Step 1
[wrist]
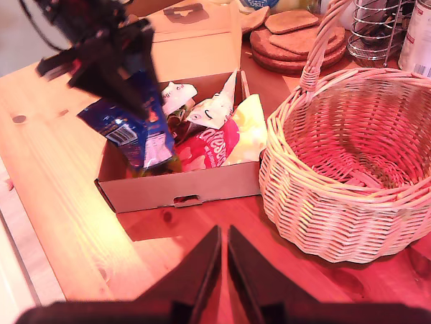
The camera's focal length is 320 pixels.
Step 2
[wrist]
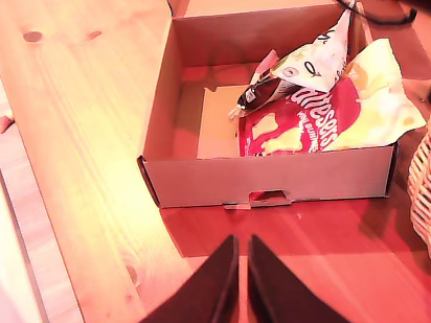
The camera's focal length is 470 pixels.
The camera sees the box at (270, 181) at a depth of 14.8 in.
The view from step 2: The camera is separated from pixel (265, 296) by 3.8 in.
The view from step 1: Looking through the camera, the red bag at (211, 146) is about 16.7 in away.
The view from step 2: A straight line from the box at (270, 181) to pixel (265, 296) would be 11.1 in long.
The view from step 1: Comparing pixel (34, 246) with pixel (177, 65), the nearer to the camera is pixel (34, 246).
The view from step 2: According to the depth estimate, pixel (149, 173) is 15.0 in from the camera.
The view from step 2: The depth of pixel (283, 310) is 3.5 in.
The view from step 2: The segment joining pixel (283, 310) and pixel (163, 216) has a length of 13.0 in.
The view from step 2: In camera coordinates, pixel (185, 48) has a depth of 20.5 in.
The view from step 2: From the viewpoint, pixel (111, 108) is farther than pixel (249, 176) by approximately 5.9 in.
